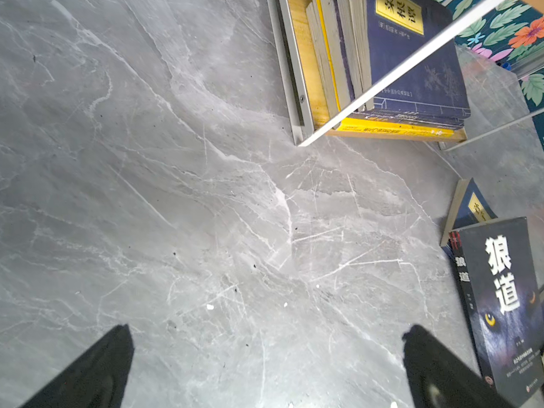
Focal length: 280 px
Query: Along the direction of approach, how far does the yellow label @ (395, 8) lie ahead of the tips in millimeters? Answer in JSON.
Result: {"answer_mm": 271}
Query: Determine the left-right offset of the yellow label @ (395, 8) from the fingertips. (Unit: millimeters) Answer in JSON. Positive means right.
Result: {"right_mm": 135}
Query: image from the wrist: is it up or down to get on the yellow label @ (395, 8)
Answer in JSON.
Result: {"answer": "up"}
